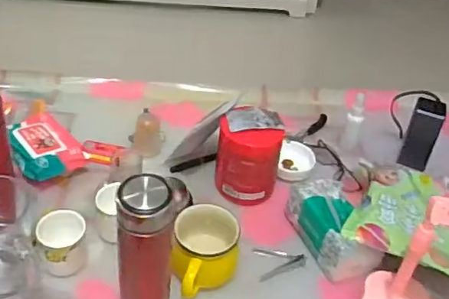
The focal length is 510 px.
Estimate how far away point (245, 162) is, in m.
0.791
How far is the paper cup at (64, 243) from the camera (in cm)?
72.3
